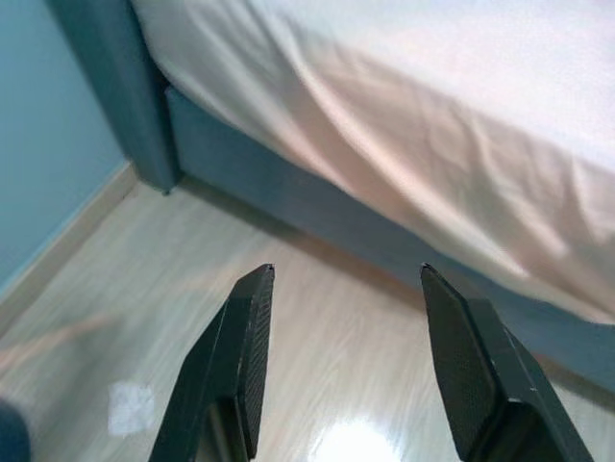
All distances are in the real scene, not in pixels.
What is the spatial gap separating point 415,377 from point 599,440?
340 millimetres

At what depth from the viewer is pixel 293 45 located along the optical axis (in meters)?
0.401

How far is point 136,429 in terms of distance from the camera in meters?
0.614

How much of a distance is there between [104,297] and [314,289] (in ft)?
1.262

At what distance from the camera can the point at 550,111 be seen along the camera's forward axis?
1.229 feet

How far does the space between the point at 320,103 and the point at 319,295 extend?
16.97 inches

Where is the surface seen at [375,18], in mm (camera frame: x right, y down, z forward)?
(67, -211, 399)

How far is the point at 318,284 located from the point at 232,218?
22.5cm

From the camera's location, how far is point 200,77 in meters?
0.485

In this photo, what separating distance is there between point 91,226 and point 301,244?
1.341 feet

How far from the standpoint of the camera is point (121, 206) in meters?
0.788

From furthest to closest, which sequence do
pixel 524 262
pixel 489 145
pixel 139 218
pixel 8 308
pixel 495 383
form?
pixel 139 218 → pixel 8 308 → pixel 524 262 → pixel 489 145 → pixel 495 383

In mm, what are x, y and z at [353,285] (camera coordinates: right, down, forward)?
(87, 119, 777)

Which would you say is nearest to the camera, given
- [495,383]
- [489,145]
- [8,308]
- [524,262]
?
[495,383]

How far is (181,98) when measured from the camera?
54.7cm

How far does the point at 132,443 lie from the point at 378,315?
466 millimetres

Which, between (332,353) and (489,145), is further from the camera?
(332,353)

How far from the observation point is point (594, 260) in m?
0.408

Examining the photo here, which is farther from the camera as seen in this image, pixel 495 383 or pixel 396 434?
pixel 396 434

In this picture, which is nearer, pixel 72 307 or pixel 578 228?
pixel 578 228

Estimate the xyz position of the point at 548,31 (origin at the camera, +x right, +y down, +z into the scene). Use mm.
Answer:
(275, -223, 450)

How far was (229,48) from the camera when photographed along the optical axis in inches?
17.14

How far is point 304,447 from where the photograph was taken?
63.0 cm
